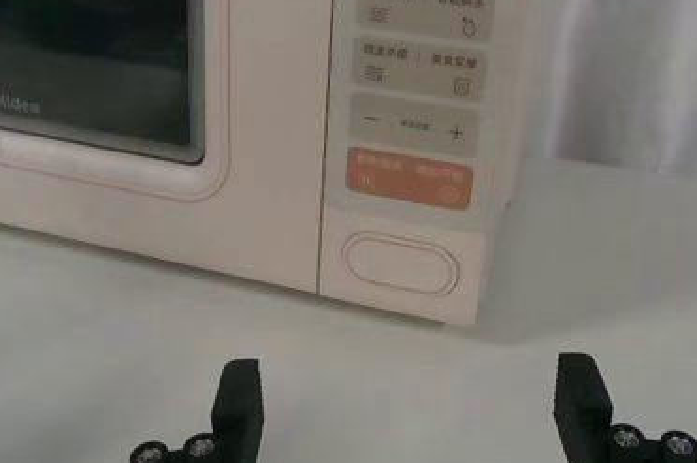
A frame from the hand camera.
At what distance from the camera does the wide pill-shaped cream button at (402, 262) appear? A rough figure will do. Approx. 14 inches
how far is the orange rectangular key at (409, 179) from the wide pill-shaped cream button at (402, 262) in real life
A rough figure will do. Approx. 2 inches
Give an estimate of the overall length of the wide pill-shaped cream button at (402, 262). A rough figure will do. Approx. 2 inches
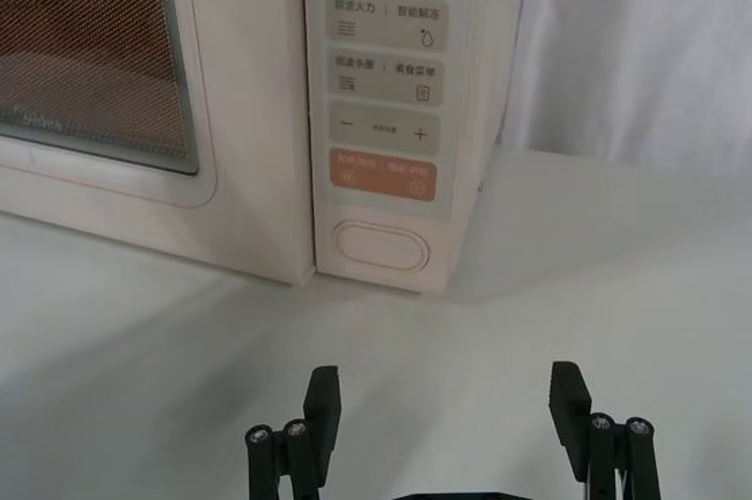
At what distance from the camera does the button at (382, 246) appear? A rough figure will do. Approx. 12 inches
Give an estimate of the overall length of the button at (382, 246). A rough figure will do. Approx. 2 inches
